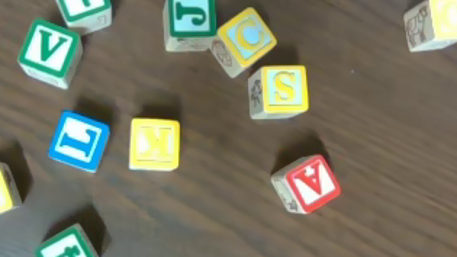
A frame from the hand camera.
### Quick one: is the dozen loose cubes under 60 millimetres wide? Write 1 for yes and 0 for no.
1

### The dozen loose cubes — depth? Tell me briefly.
About 293 millimetres from the camera.

